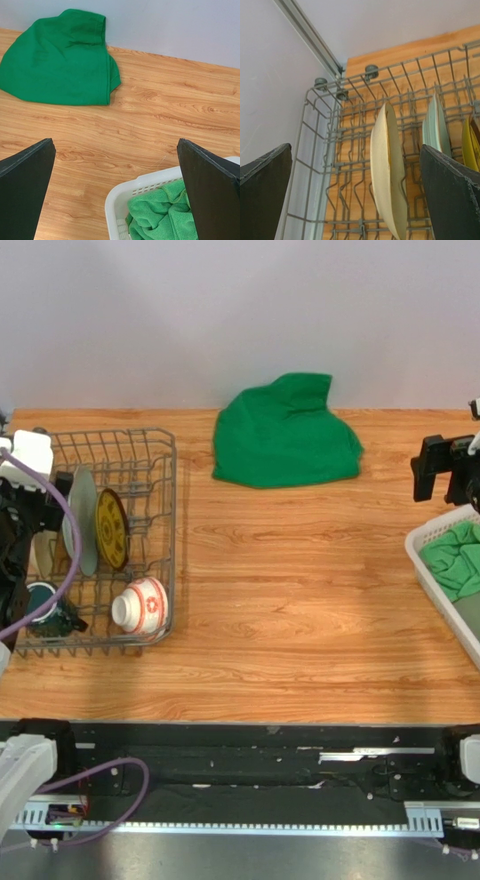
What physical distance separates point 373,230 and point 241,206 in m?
0.39

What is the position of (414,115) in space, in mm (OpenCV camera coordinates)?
(113, -9, 509)

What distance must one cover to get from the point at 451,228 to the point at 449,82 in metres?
0.46

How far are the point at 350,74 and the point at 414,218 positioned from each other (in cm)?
40.2

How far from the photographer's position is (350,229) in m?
0.45

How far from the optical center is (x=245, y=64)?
43.4cm

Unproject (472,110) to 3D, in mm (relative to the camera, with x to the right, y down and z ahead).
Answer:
(215, -19, 467)

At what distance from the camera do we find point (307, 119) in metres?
0.56

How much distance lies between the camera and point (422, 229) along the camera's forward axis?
39.4 cm

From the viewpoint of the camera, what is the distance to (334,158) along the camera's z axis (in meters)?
0.54

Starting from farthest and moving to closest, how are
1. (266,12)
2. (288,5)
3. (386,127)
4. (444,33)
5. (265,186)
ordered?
(444,33), (288,5), (266,12), (386,127), (265,186)

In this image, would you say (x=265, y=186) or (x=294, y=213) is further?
(x=294, y=213)

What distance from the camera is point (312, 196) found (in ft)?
1.65

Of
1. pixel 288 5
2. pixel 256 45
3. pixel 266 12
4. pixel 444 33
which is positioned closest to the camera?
pixel 256 45

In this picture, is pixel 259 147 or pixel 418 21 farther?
pixel 418 21

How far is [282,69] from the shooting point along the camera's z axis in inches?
20.58

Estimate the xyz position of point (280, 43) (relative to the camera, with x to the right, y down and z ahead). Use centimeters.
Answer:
(-17.5, -16.9, 53.0)

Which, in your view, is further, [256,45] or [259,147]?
[256,45]

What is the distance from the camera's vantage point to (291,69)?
552 millimetres

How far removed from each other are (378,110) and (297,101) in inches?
7.29

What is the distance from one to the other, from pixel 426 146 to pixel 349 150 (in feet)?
1.33

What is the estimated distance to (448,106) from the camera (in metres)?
0.49

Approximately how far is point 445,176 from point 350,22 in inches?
21.84
